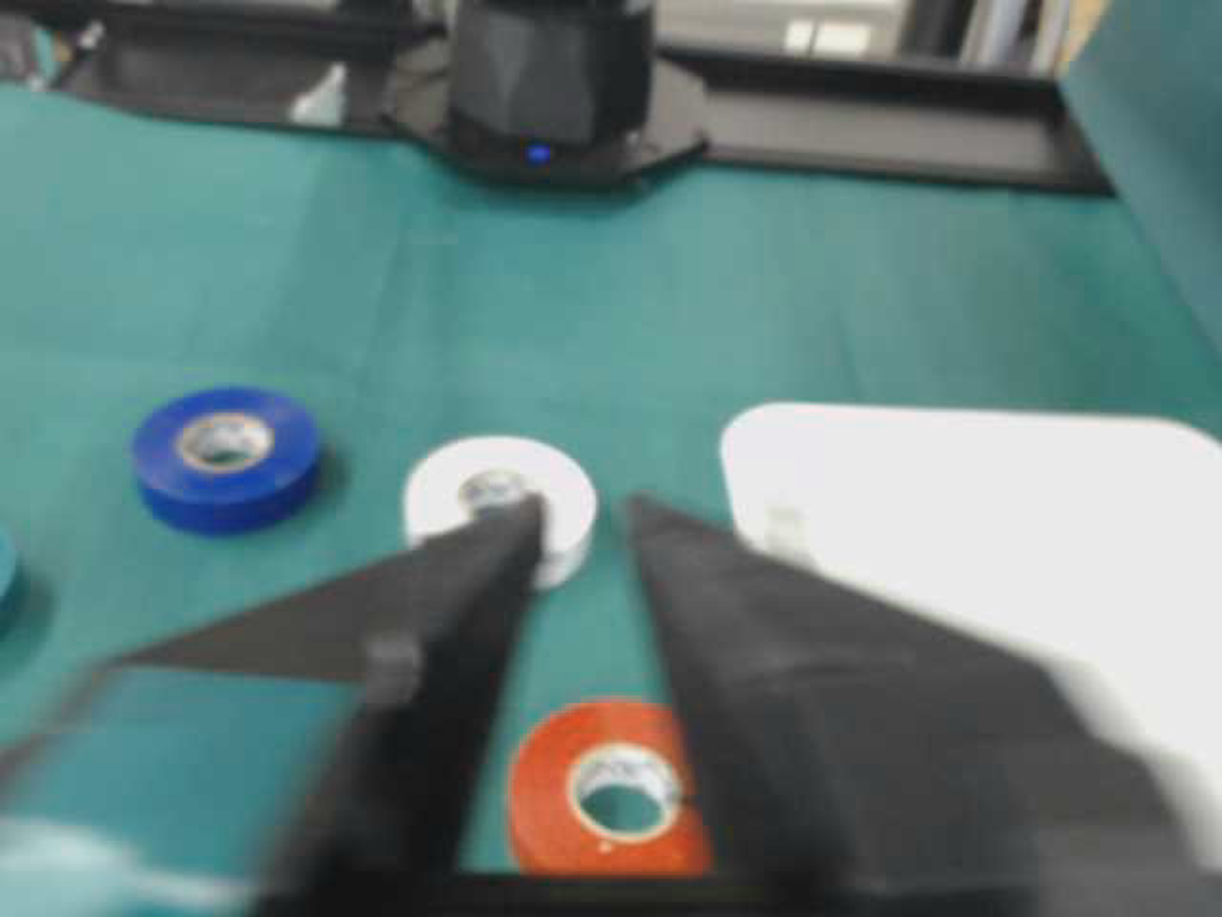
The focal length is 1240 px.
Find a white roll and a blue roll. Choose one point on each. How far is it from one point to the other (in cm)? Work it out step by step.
White roll: at (478, 476), depth ≈ 50.4 cm
Blue roll: at (226, 457), depth ≈ 52.1 cm
Difference in the image plane ≈ 10.8 cm
Depth difference = 52.1 - 50.4 = 1.7 cm
Distance = sqrt(difference in the image plane^2 + depth difference^2) = sqrt(10.8^2 + 1.7^2) = 10.9 cm
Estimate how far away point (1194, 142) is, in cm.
71.0
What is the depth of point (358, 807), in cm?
7.8
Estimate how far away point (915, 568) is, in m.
0.51
